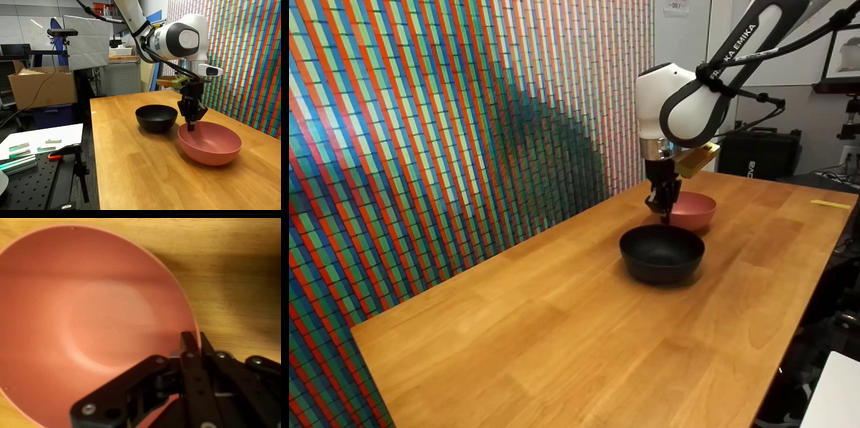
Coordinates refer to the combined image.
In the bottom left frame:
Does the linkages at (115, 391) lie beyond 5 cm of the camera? yes
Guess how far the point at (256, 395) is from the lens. ~8.4 cm
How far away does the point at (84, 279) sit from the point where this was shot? ~19.7 cm
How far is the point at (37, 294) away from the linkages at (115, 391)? ~13.3 cm
